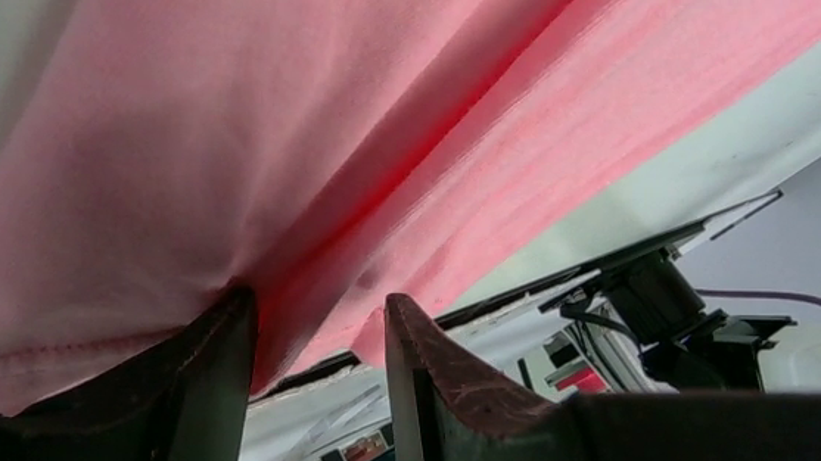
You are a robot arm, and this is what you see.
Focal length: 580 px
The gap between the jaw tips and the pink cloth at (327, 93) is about 7 cm.
